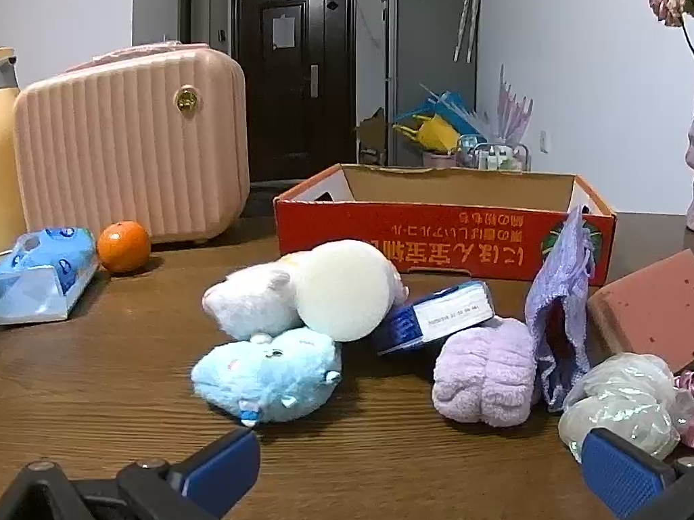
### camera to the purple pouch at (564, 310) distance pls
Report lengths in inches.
10.2 in from the camera.

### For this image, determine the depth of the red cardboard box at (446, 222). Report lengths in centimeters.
About 46.2 cm from the camera.

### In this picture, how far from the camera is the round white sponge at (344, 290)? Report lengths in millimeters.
The camera is 301 mm from the round white sponge at (344, 290).

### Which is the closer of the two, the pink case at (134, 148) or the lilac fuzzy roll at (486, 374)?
I'd say the lilac fuzzy roll.

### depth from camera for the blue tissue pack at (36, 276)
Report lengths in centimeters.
It's roughly 36.4 cm from the lens.

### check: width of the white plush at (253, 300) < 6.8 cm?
Yes.

